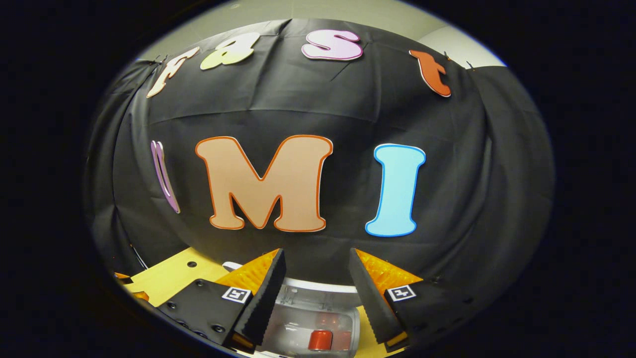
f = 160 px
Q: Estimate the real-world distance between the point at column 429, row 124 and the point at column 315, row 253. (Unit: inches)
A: 22.1 inches
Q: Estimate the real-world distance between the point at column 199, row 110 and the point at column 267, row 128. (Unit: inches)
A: 10.2 inches
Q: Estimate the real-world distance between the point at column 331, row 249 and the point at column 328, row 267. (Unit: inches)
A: 3.3 inches
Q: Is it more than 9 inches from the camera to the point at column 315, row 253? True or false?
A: true
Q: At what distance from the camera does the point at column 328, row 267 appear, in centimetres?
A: 44.0 centimetres
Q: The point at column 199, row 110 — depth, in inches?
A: 12.8 inches
